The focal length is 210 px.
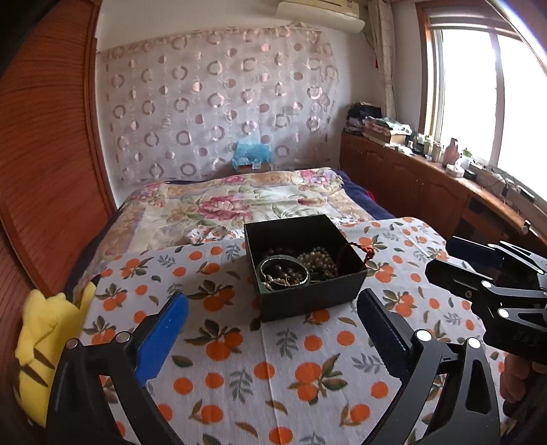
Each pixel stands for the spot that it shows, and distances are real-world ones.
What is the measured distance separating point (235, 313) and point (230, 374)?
0.263 ft

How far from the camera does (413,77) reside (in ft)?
4.003

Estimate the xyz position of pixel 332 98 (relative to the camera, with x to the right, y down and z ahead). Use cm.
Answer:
(60.5, -138.0, 177.2)

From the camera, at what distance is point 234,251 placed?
337 mm

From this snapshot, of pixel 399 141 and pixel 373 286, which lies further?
pixel 399 141

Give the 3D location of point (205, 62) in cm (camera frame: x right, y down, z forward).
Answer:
(-60.6, -151.9, 134.7)

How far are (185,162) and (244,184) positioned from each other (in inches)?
37.48

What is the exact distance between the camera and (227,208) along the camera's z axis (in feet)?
3.453

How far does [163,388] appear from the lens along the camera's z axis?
0.501ft

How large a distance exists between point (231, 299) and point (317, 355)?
0.421 ft

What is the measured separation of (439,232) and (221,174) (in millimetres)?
1971

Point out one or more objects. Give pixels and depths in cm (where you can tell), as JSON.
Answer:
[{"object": "red cord", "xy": [370, 251]}, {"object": "floral quilt", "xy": [246, 202], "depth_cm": 111.0}, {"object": "black open jewelry box", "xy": [308, 298], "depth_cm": 22.2}, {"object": "yellow plush toy", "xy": [44, 339]}, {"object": "orange-print cloth", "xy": [260, 363], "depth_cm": 19.0}, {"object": "green bangle", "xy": [284, 272]}]

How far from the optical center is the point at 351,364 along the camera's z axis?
0.605ft

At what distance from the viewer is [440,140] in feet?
4.426

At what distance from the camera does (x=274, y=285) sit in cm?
25.7

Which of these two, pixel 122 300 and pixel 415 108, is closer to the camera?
pixel 122 300

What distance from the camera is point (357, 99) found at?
1822mm

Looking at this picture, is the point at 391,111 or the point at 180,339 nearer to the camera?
the point at 180,339
